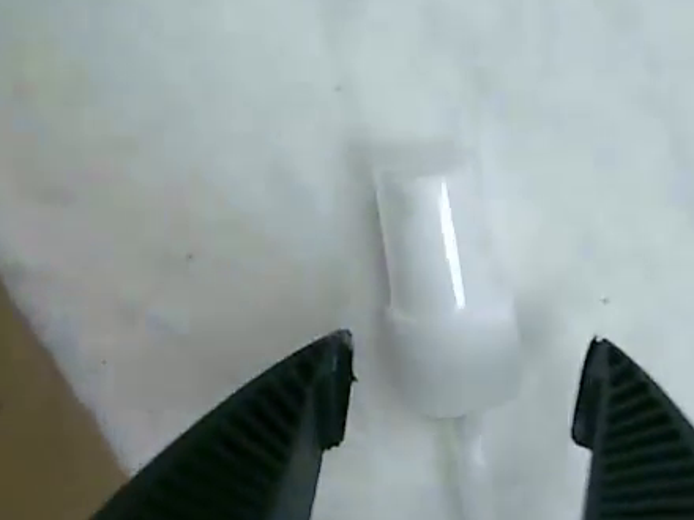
> So how far away from us is the spot at 429,117 in this picture? [cm] Number only.
12.5
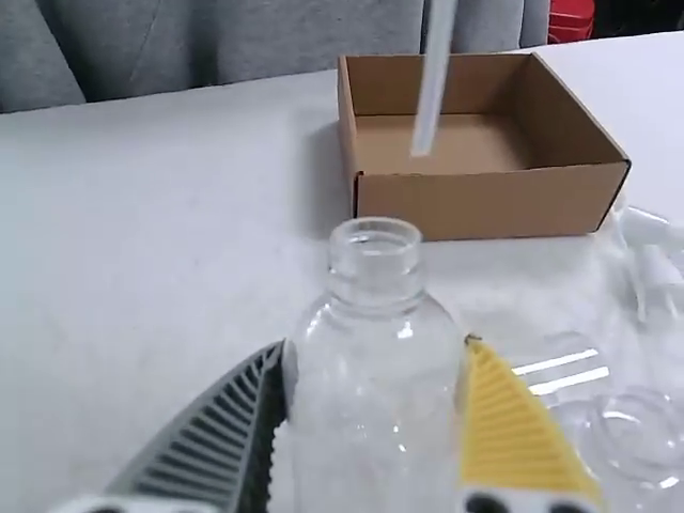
> So how far away from us is the spot at 91,79 in this picture? [cm] Number only.
43.2
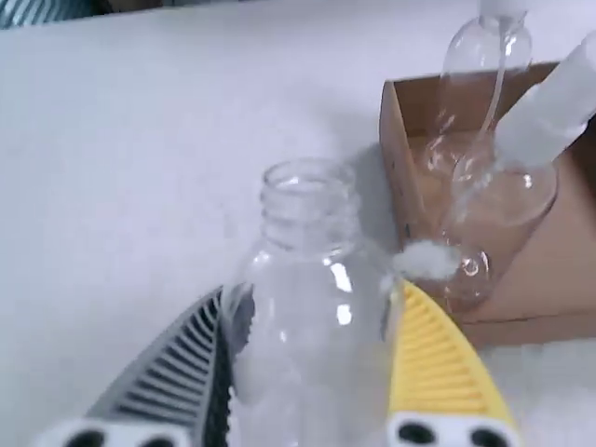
> So how far away from us is the spot at 431,367 in this picture? [cm] Number only.
11.4
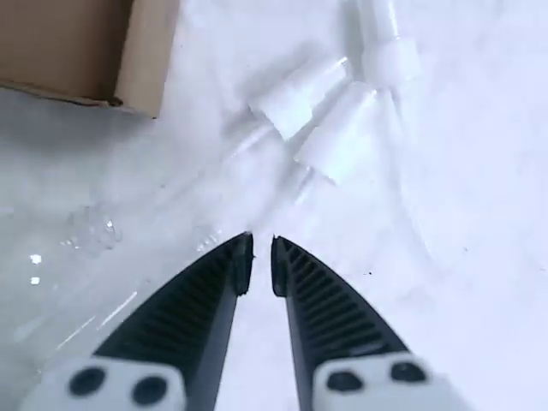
> So how far away from us is the white spray tops at pixel 300,98 in this picture? [cm] Number only.
18.1
